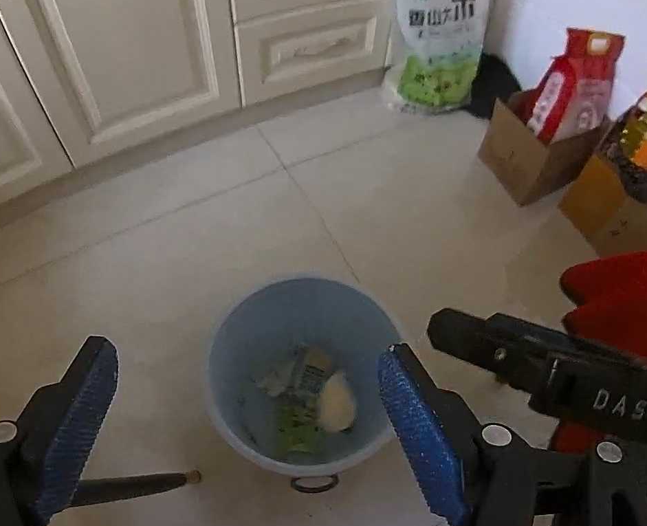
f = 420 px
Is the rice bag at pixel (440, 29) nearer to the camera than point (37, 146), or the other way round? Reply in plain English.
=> In the depth comparison of point (37, 146) and the rice bag at pixel (440, 29), the closer one is point (37, 146).
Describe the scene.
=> A gripper with blue textured pads is held above a pale tiled floor, with a round bucket holding some rubbish between its jaws. Cream cabinets run along the back. Packaged bags and open boxes sit at the upper right.
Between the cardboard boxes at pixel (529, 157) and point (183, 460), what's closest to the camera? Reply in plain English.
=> Comparing the cardboard boxes at pixel (529, 157) with point (183, 460), the nearer to the camera is point (183, 460).
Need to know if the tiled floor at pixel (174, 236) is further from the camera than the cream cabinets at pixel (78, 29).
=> yes
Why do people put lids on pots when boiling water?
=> A lid traps heat, so the water boils faster.
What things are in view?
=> Gripper, bucket, rubbish, cabinets, bags, cardboard boxes, tiled floor
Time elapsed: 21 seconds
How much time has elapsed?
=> 21 seconds
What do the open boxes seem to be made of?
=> Brown cardboard
